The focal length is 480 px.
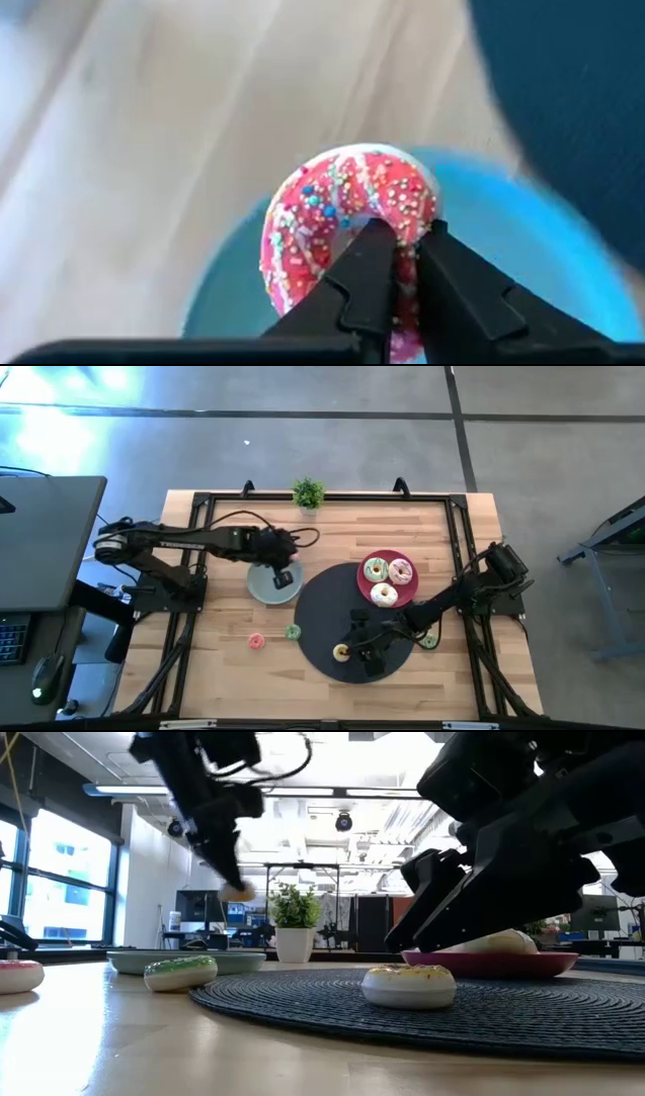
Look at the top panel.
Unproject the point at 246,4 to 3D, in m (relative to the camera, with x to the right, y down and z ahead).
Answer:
(-0.038, -0.090, 0.245)

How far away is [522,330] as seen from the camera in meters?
0.058

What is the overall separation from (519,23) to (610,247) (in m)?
0.111

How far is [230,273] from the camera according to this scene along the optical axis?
217 mm

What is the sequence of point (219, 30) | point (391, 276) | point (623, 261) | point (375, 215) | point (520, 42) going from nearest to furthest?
point (391, 276)
point (375, 215)
point (623, 261)
point (520, 42)
point (219, 30)

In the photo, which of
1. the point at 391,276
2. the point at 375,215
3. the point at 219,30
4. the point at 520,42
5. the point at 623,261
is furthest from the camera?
the point at 219,30

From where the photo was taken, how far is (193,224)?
23.4cm

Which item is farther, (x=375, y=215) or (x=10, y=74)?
(x=10, y=74)

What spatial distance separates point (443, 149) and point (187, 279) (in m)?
0.134

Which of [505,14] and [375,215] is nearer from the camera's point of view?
[375,215]

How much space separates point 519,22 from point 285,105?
11.9cm

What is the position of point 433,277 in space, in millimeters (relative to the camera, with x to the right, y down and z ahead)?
(19, 16, 80)

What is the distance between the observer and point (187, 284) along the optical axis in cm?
23.0

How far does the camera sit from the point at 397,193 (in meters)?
0.101

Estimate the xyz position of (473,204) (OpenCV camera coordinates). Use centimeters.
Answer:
(6.6, 1.0, 20.2)

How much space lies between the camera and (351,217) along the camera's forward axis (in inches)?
4.23

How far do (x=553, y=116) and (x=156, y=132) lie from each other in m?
0.191

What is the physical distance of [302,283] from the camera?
0.360ft

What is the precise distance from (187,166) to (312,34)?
0.292 feet

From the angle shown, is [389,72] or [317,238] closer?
[317,238]

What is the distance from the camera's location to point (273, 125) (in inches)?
9.19

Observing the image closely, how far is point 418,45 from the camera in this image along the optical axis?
226mm

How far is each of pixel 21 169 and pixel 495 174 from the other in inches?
9.09
